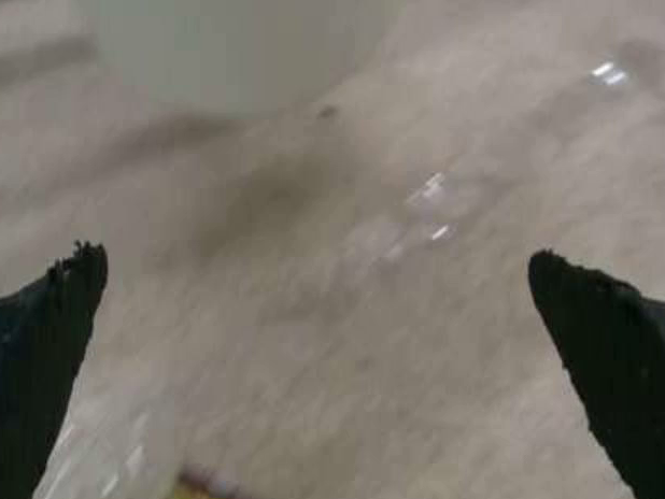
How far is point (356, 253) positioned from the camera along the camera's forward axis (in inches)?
16.30

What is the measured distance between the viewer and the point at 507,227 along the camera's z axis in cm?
44.7

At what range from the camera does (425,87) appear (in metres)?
0.589

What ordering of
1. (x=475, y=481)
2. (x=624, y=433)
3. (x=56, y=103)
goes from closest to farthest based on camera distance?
(x=624, y=433) → (x=475, y=481) → (x=56, y=103)

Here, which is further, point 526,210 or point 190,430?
point 526,210

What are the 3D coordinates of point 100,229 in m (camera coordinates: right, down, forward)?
(-0.190, -0.012, 0.411)

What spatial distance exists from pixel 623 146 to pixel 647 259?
0.140 m

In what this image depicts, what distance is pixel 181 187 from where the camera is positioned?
0.455 m

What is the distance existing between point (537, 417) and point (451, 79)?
353 millimetres

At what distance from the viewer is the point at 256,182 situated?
0.467 metres

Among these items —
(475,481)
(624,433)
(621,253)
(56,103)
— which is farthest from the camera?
(56,103)

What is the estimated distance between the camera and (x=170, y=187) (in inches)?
17.88

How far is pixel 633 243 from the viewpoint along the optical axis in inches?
17.54

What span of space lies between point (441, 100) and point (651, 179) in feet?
0.653

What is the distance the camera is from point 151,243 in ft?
1.326

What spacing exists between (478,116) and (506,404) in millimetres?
291

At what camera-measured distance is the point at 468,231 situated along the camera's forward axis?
44.1cm

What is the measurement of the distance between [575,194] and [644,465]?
42.3 cm

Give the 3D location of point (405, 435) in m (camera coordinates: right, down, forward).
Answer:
(0.042, 0.082, 0.312)

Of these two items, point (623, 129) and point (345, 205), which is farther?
point (623, 129)

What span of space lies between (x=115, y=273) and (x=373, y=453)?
216 mm

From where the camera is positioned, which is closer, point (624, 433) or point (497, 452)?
point (624, 433)

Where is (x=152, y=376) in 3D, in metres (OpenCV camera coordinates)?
(-0.116, 0.061, 0.323)
